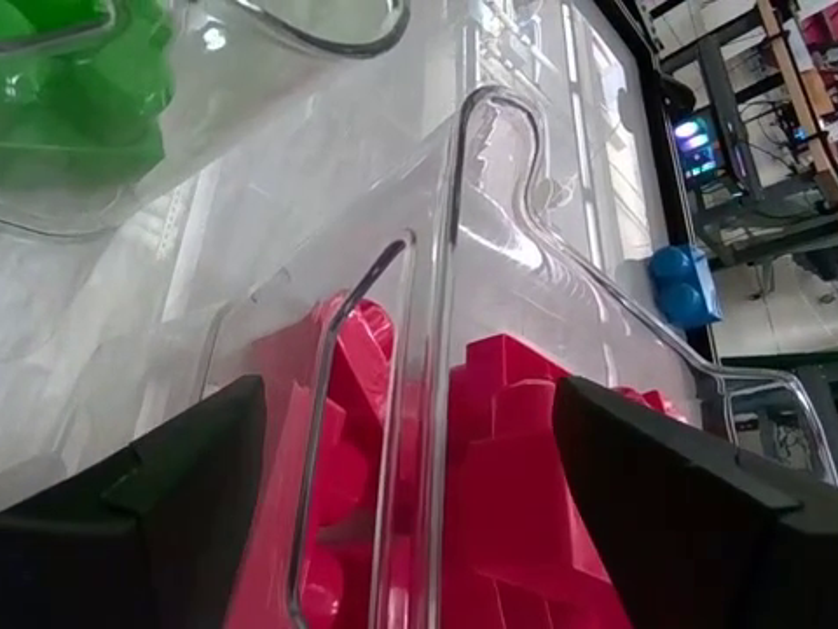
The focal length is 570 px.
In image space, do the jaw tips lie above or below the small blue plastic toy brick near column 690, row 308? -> In the image, the jaw tips are below the small blue plastic toy brick near column 690, row 308.
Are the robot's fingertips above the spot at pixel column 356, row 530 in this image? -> Yes.
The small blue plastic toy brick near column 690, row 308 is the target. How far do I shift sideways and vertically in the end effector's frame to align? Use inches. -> Move the gripper 10in right and 4in down.
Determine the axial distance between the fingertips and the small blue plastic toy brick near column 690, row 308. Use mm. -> 340mm along the approach axis.
